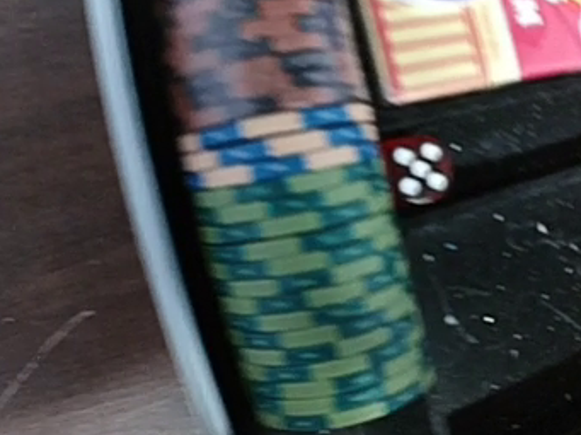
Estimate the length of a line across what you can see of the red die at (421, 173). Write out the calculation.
Actual size ≈ 1.6 cm
Edges: (413, 137), (429, 204)
Size in the image = √((429 - 413)² + (204 - 137)²) = 69 px
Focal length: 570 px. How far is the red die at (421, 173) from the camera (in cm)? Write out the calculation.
Depth = focal length × actual size / size in the image = 570 × 1.6 / 69 = 13.2 cm
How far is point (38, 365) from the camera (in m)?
0.119
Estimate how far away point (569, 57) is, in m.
0.142
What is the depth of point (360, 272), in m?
0.102
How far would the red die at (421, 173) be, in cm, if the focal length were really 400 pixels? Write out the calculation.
Depth = focal length × actual size / size in the image = 400 × 1.6 / 69 = 9.3 cm
